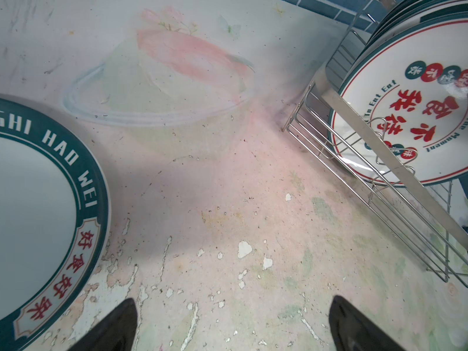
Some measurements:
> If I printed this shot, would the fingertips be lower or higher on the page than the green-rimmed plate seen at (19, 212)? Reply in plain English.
In the shot, the fingertips appear lower than the green-rimmed plate seen at (19, 212).
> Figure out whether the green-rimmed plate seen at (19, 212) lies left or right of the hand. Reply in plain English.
Left!
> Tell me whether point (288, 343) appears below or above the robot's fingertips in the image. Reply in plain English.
In the image, point (288, 343) is below the robot's fingertips.
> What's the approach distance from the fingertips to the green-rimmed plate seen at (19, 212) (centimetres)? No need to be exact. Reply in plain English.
Still 9 centimeters.
